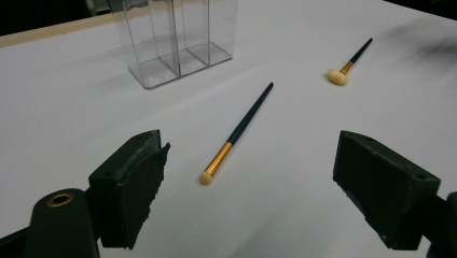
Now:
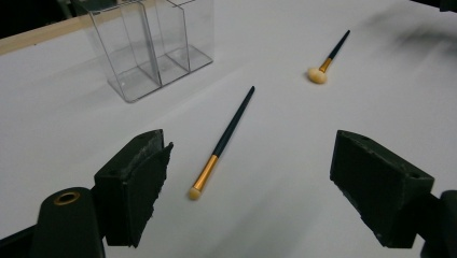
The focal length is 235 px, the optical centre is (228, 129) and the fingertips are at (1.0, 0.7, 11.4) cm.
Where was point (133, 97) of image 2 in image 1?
[151, 84]
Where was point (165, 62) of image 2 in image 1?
[185, 56]
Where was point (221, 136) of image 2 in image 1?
[237, 125]
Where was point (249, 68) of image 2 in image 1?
[268, 66]
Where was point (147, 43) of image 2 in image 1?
[171, 38]
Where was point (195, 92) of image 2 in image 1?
[213, 85]
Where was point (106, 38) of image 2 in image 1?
[134, 31]
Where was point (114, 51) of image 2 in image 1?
[140, 42]
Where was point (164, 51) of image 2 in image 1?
[185, 46]
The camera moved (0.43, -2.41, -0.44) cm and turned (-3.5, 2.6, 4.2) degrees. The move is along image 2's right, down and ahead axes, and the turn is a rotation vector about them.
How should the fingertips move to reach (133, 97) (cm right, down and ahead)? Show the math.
In image 1: (151, 84)
Lens distortion: small
Corrected for the turn = (151, 84) rotated by (3.5, -2.6, -4.2) degrees = (134, 74)
Shift in y = 74 − 97 = -23 px
Pixels from centre = 74 − 129 = -55 px
Depth = (focal length × move down − pixels from centre × move ahead) / shift = (235 × (-2.41) − (-55) × (-0.44)) / (-23) = (-566.35 − 24.2) / (-23) = -590.55 / (-23) = 25.7 cm
Right of the camera = (x − centre x) × depth / focal length = (133 − 228) × 25.7 / 235 = -10.4 cm
Down from the camera = (y − centre y) × depth / focal length = (97 − 129) × 25.7 / 235 = -3.5 cm
Offset = (right, down, depth) − fingertips = (-10.4, -3.5, 25.7) − (1.0, 0.7, 11.4) = (-11.4, -4.2, 14.3) cm
Is that point where the fingertips would close? no
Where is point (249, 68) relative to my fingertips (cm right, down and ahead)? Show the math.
In image 1: (268, 66)
Lens distortion: small
Corrected for the turn = (268, 66) rotated by (3.5, -2.6, -4.2) degrees = (252, 48)
Shift in y = 48 − 68 = -20 px
Pixels from centre = 48 − 129 = -81 px
Depth = (focal length × move down − pixels from centre × move ahead) / shift = (235 × (-2.41) − (-81) × (-0.44)) / (-20) = (-566.35 − 35.64) / (-20) = -601.99 / (-20) = 30.1 cm
Right of the camera = (x − centre x) × depth / focal length = (249 − 228) × 30.1 / 235 = 2.7 cm
Down from the camera = (y − centre y) × depth / focal length = (68 − 129) × 30.1 / 235 = -7.8 cm
Offset = (right, down, depth) − fingertips = (2.7, -7.8, 30.1) − (1.0, 0.7, 11.4) = (1.7, -8.5, 18.7) cm
Is that point where the fingertips would close? no
